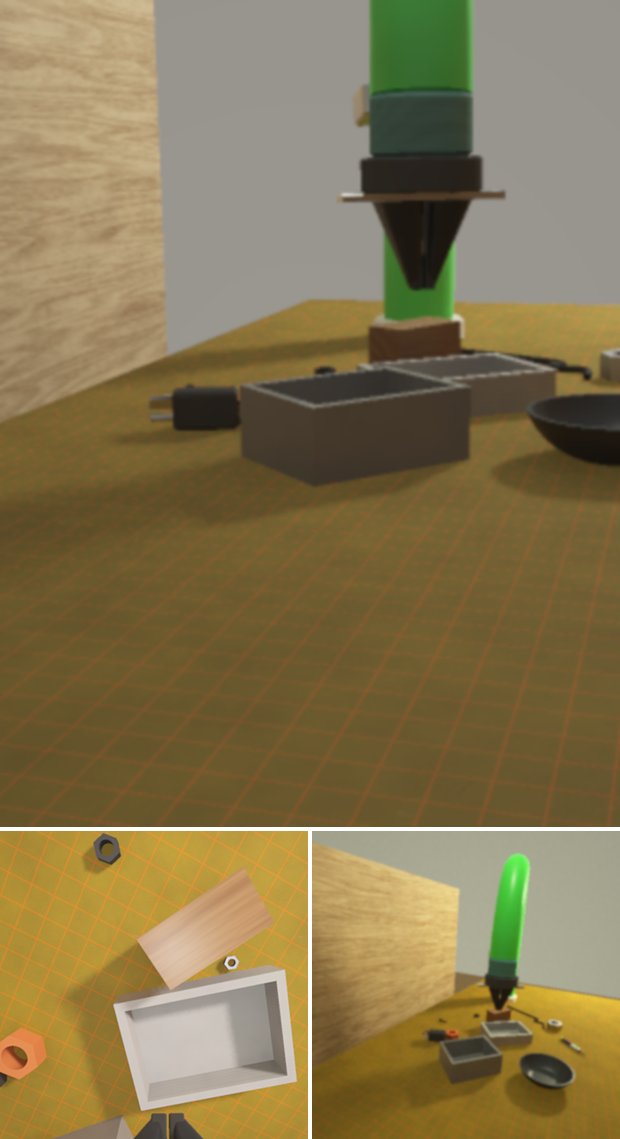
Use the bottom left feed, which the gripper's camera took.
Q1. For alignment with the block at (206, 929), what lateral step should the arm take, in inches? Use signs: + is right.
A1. 0.9

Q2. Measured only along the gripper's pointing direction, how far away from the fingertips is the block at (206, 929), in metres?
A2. 0.036

